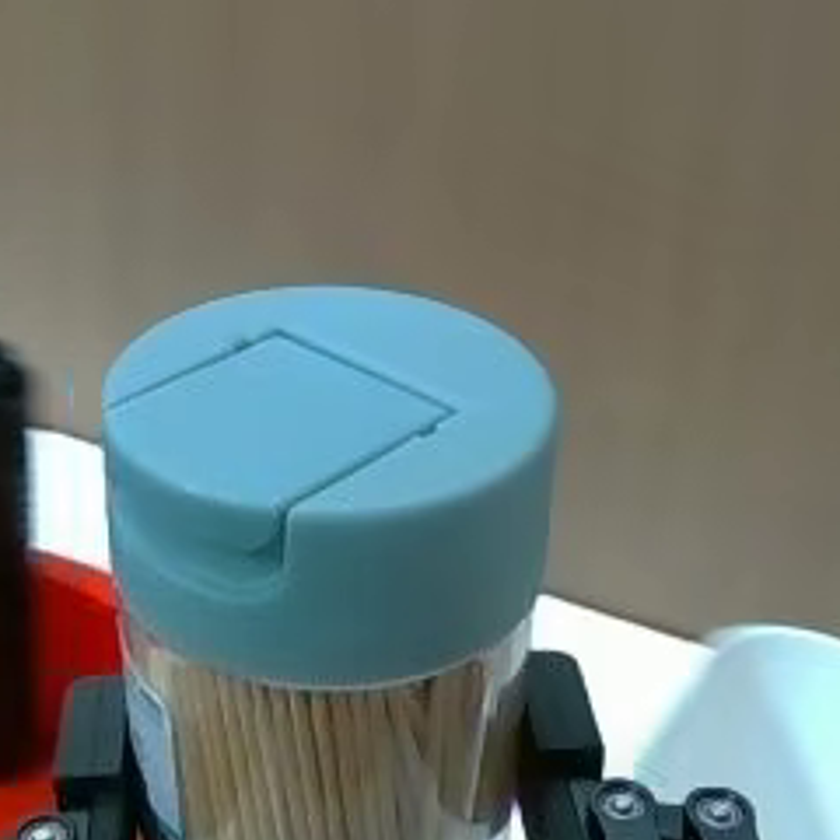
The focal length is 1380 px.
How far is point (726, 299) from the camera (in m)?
0.54
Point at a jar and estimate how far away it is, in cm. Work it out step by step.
Pixel: (323, 456)
Endpoints: (126, 655), (528, 637)
Apparent span = √((528 − 126)² + (655 − 637)²) = 402 px
Real span ≈ 3.9 cm
Distance from the camera = focal length × real span / apparent span = 1380 × 3.9 / 402 = 13.4 cm
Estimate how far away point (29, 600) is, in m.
0.47
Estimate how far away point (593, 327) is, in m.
0.57
